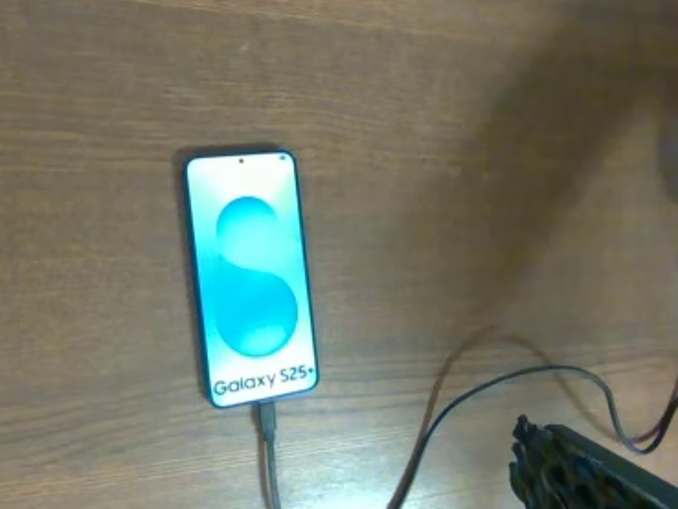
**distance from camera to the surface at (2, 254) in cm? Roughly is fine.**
32

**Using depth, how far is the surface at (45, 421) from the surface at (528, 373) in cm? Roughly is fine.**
36

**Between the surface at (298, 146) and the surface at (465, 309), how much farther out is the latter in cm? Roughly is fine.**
7

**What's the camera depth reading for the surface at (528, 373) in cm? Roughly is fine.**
50

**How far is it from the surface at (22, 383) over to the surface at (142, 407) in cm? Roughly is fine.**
7

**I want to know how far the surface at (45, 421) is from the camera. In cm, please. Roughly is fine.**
33

